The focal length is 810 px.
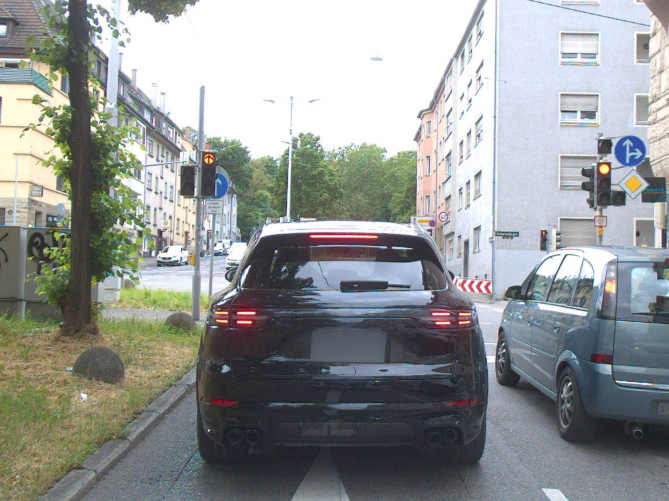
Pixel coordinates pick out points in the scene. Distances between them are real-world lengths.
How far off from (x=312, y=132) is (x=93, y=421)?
58.4m

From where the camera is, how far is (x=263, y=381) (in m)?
4.91

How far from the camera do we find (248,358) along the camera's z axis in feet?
16.4

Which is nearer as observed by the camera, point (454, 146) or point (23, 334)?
point (23, 334)

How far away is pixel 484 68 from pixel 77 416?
36.8 meters

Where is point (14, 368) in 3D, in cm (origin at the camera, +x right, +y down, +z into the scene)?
(-311, 109, 794)

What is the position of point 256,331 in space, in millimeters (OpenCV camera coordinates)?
(-481, 473, 4965)

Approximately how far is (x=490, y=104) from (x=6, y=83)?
27850mm

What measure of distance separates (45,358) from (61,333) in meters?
1.20

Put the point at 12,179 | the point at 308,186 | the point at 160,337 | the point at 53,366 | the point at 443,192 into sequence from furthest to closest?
the point at 308,186 > the point at 443,192 > the point at 12,179 > the point at 160,337 > the point at 53,366

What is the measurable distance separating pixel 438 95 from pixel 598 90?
23828 mm

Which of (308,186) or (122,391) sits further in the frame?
(308,186)

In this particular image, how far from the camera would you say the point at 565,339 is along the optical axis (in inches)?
272

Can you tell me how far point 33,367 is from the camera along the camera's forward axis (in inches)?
319

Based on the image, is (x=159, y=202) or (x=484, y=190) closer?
(x=484, y=190)

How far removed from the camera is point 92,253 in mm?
10082

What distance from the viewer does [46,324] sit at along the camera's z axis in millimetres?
10447

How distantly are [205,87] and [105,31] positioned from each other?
608 centimetres

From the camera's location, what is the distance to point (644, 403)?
611 centimetres

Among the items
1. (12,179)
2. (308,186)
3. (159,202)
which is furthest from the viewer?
(159,202)

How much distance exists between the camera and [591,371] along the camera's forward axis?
20.7ft

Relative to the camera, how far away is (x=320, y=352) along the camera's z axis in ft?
15.9

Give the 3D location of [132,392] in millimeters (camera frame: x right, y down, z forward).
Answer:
(-1832, 1225, 7358)
